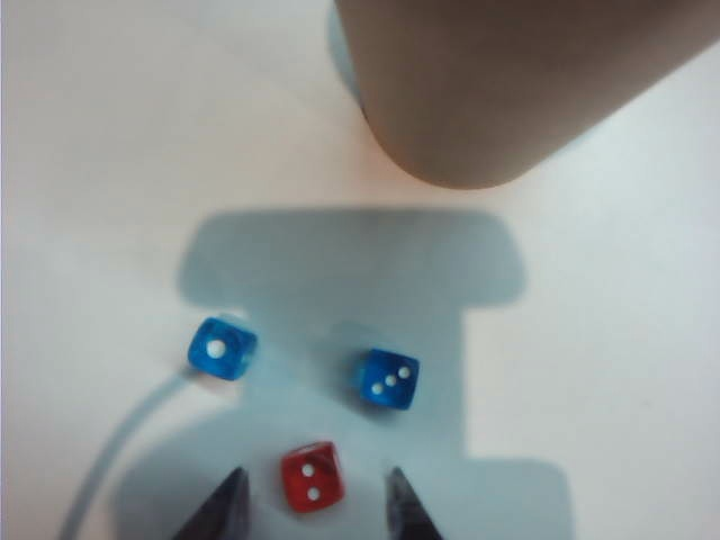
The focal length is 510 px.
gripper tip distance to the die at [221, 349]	0.04 meters
